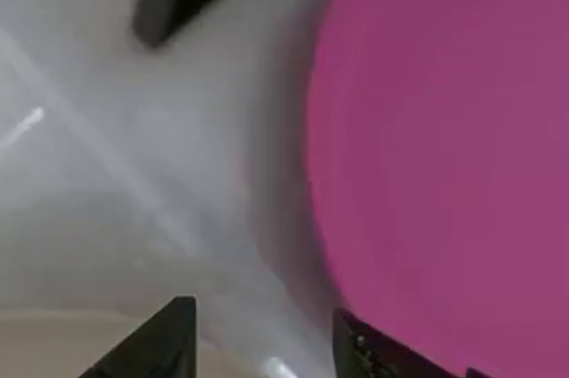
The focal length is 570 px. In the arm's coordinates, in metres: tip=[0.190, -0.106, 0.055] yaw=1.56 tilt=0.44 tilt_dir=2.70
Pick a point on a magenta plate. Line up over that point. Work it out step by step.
Magenta plate: at (533, 165)
Where the gripper would land: (194, 285)
Error right in the image ≈ 0.126 m
Error up in the image ≈ 0.041 m
Image right, in the arm's axes = (cos(yaw), sin(yaw)) = (cos(1.56), sin(1.56)) = (0.011, 1.000)
Image up, in the arm's axes = (-sin(yaw), cos(yaw)) = (-1.000, 0.011)
Move = error right * image right + error up * image up = 0.126 * (0.011, 1.000) + 0.041 * (-1.000, 0.011) = (-0.040, 0.126) m
New position = tip + move = (0.190, -0.106) + (-0.040, 0.126) = (0.150, 0.020) m
Length of the move = sqrt((-0.040)^2 + 0.126^2) = 0.132 m
Lined up to begin with (within 0.02 m)? 0.132 >= 0.02, so no
